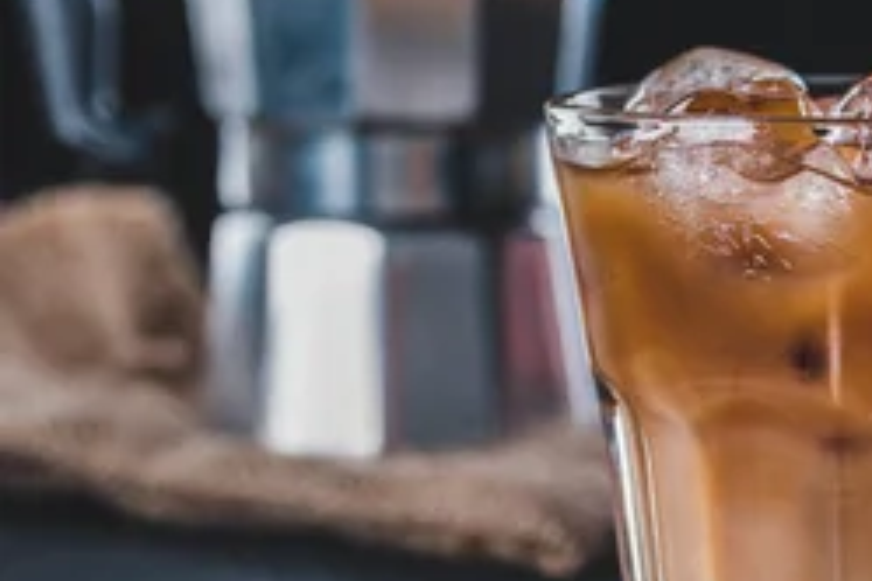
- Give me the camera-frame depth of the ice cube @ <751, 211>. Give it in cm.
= 69.8
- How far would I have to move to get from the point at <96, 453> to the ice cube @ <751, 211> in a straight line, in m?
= 0.270
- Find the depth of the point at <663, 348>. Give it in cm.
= 71.6
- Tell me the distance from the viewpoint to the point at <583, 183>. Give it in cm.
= 71.9
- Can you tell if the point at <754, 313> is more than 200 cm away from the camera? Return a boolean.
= False
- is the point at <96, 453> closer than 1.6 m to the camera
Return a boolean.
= True
